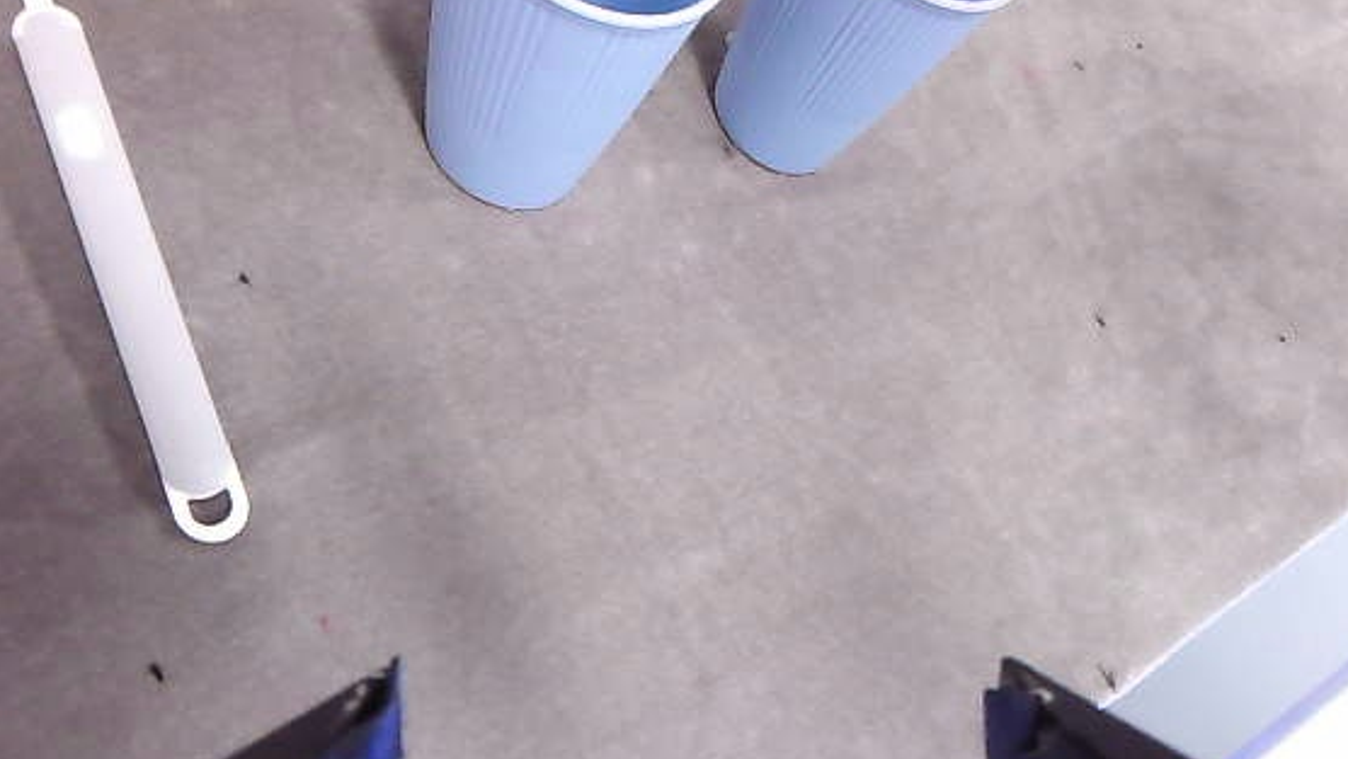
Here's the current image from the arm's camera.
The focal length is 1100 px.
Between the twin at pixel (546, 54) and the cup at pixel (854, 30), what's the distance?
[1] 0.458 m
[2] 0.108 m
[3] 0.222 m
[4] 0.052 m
[2] 0.108 m
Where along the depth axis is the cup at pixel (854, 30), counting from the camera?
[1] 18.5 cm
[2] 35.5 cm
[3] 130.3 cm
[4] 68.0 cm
[2] 35.5 cm
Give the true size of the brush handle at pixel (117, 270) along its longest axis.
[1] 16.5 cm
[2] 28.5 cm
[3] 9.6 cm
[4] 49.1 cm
[1] 16.5 cm
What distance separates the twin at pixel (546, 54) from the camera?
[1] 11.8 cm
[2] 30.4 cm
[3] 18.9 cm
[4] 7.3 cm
[2] 30.4 cm
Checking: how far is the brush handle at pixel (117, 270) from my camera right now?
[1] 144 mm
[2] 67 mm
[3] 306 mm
[3] 306 mm
